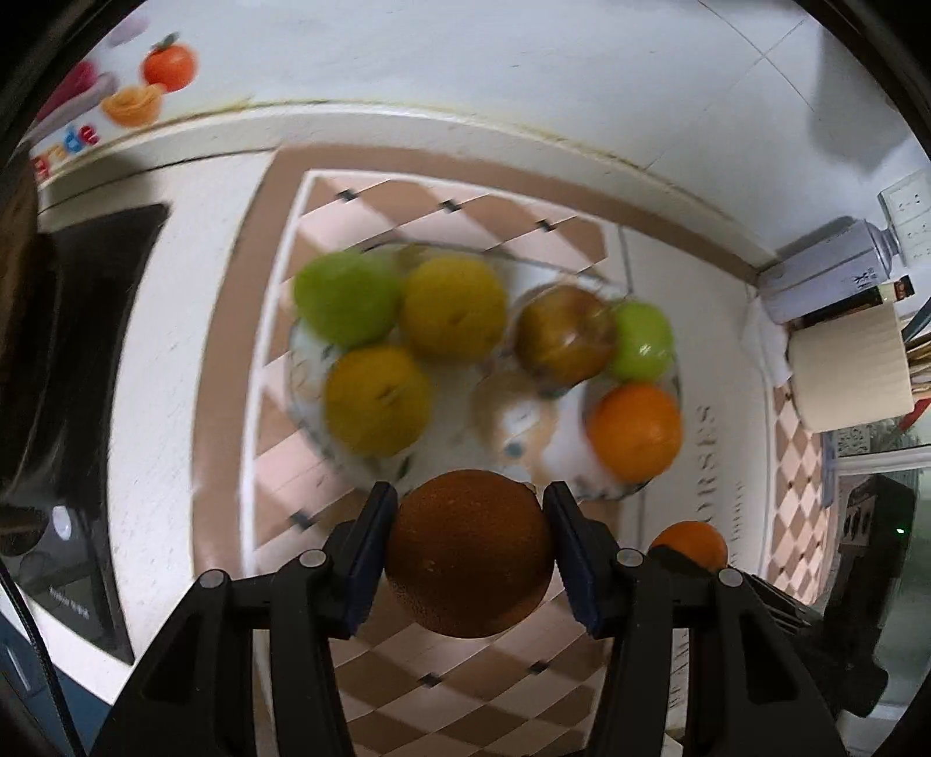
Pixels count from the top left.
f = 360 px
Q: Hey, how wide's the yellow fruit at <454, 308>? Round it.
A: The breadth of the yellow fruit at <454, 308> is about 6 centimeters.
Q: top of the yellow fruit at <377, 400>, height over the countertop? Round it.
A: The top of the yellow fruit at <377, 400> is 7 centimeters above the countertop.
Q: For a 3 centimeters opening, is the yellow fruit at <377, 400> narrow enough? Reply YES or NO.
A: NO
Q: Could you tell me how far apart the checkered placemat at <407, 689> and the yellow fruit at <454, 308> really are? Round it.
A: The segment joining the checkered placemat at <407, 689> and the yellow fruit at <454, 308> has a length of 26 centimeters.
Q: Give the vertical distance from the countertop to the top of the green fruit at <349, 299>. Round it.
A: The top of the green fruit at <349, 299> is 7 centimeters above the countertop.
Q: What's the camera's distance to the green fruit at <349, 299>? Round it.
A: The camera sees the green fruit at <349, 299> at a depth of 17 centimeters.
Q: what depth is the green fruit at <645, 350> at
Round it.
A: The camera sees the green fruit at <645, 350> at a depth of 21 centimeters.
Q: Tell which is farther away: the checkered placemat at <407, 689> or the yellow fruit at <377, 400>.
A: In this photo, of the checkered placemat at <407, 689> and the yellow fruit at <377, 400>, the more distant one is the checkered placemat.
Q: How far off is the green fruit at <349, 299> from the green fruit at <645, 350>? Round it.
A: The direct distance between the green fruit at <645, 350> and the green fruit at <349, 299> works out to 18 centimeters.
